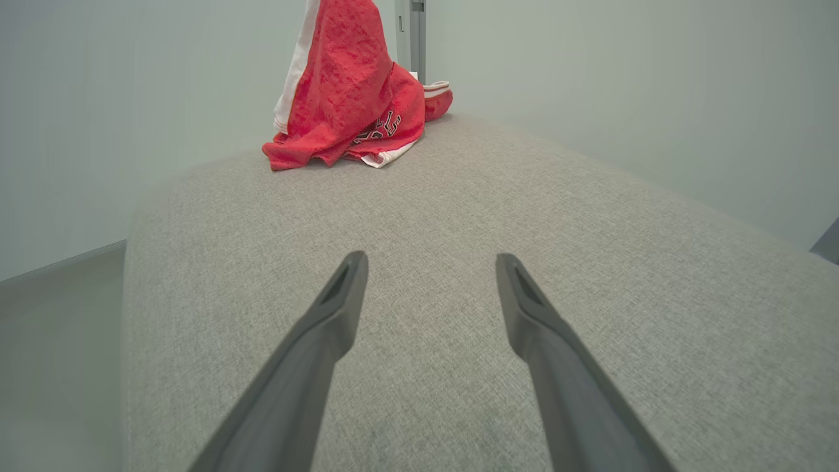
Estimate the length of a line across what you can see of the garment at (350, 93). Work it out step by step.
True span ≈ 20.1 cm
Edge pixels: (287, 74), (434, 119)
Span in pixels = √((434 − 287)² + (119 − 74)²) = 154 px
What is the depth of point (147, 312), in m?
0.23
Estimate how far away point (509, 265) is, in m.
0.10
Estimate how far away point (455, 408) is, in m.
0.15
